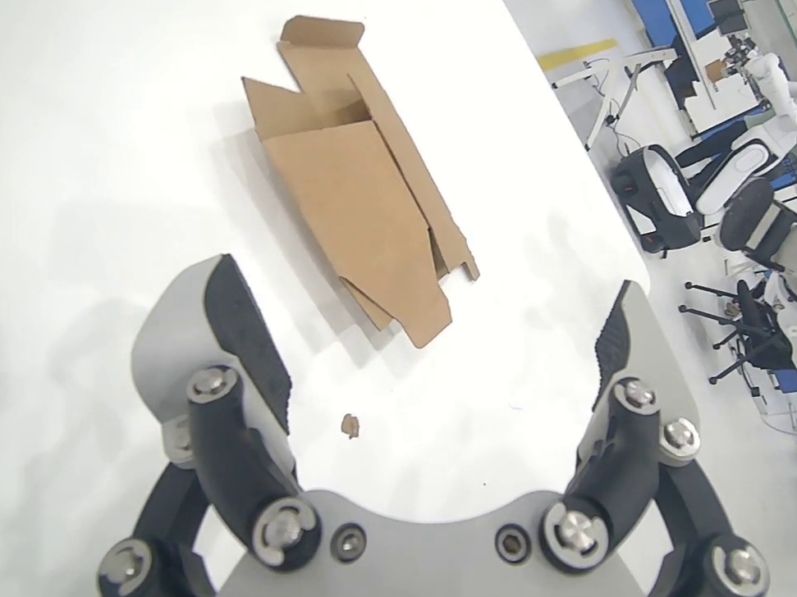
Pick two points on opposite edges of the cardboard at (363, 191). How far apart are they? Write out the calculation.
Actual size ~ 22.7 cm
Opposite edges: (284, 26), (433, 337)
Size in the image = sqrt((433 - 284)**2 + (337 - 26)**2) = 345 px
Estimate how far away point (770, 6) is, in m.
3.963
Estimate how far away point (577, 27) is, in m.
3.186
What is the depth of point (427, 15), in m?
0.417
